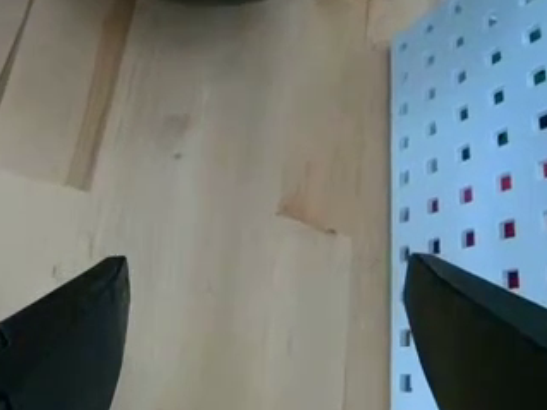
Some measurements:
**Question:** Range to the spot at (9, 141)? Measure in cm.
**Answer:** 21.3

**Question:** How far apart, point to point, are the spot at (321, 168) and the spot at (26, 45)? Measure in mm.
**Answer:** 151

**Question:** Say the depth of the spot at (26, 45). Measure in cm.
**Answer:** 22.5

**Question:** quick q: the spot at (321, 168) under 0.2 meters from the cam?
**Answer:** Nope

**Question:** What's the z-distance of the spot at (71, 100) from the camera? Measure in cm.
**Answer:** 23.0

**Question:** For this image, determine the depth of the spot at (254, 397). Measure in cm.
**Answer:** 23.9

